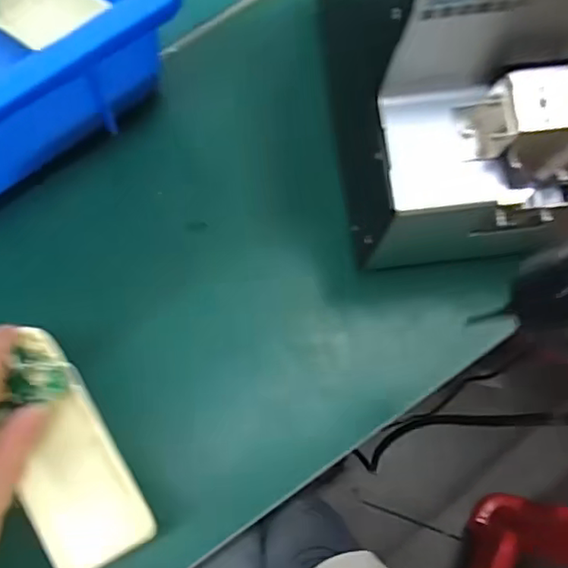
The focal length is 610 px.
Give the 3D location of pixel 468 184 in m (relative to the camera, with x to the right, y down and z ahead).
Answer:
(0.077, -0.039, 0.279)

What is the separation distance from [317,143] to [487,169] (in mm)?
114

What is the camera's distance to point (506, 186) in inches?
11.08

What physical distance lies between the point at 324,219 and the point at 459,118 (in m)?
0.087

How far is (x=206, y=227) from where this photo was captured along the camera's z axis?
1.127ft

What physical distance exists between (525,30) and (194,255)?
18.5cm

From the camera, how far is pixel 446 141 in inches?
11.09

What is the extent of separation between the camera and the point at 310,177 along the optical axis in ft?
1.161

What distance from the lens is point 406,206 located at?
27.2cm

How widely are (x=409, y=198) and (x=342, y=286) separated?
0.262 feet

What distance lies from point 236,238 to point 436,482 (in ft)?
2.762

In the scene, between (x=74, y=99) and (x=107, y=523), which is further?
(x=74, y=99)

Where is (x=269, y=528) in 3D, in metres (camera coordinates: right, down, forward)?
(-0.012, 0.194, 0.452)

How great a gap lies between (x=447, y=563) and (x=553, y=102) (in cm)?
92.8

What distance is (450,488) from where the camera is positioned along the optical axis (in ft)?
3.395

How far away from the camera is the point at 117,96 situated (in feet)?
1.089

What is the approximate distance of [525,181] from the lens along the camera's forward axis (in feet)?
0.921

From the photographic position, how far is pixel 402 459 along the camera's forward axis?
104.5cm

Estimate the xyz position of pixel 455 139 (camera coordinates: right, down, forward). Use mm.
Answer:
(71, -58, 282)

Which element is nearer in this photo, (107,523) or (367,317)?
(107,523)
